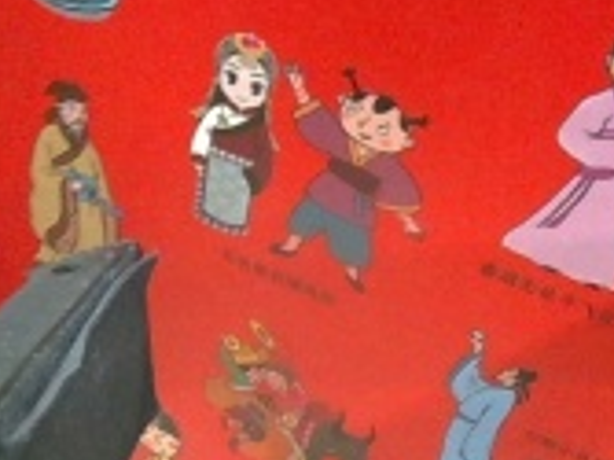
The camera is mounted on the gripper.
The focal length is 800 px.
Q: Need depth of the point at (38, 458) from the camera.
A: Roughly 6.7cm.
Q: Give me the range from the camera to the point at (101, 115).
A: Roughly 13.1cm.
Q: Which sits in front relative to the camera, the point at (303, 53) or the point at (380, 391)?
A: The point at (303, 53).
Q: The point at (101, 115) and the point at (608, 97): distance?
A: Roughly 7.8cm.
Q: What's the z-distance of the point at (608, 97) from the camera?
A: Roughly 9.8cm.
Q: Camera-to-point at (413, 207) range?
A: Roughly 11.7cm.
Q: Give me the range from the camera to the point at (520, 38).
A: Roughly 9.9cm.
